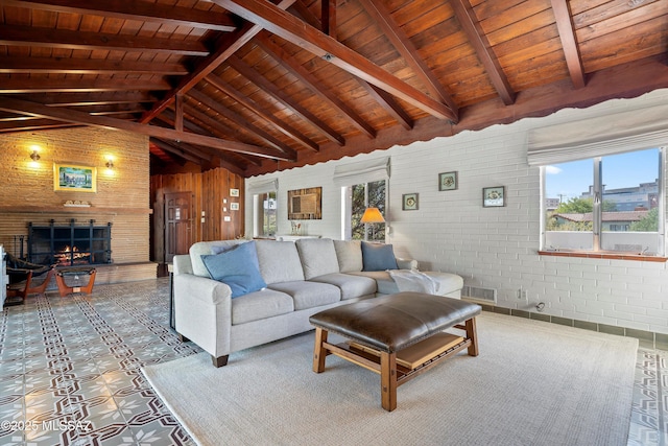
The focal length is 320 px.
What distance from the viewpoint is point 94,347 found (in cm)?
293

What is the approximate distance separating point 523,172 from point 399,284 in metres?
1.99

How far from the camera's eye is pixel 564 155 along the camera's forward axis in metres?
3.48

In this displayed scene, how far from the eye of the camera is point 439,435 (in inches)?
66.6

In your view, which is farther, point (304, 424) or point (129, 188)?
point (129, 188)

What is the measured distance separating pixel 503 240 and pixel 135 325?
4432 mm

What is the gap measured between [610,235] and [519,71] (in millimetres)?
2015

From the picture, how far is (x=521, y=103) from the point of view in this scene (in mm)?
3795

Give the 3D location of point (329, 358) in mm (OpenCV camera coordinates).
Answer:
(-39, 1121, 2660)

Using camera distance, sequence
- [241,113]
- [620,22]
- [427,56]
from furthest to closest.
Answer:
1. [241,113]
2. [427,56]
3. [620,22]

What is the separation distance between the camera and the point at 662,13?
264 centimetres

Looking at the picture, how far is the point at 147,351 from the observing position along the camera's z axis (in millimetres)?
2834

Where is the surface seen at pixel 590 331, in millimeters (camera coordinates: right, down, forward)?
(2693, 1141, 3383)

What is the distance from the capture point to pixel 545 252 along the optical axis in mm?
3680

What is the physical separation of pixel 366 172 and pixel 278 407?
166 inches

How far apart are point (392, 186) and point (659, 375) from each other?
3.62 meters

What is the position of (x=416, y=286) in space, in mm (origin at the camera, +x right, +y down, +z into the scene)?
(943, 724, 3658)

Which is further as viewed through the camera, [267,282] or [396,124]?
[396,124]

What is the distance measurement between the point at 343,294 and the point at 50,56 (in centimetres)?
430

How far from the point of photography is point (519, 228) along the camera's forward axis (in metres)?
3.88

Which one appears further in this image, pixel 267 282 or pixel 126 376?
pixel 267 282

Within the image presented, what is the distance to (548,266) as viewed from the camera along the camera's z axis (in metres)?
3.69

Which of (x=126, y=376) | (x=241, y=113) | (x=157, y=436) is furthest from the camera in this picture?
(x=241, y=113)
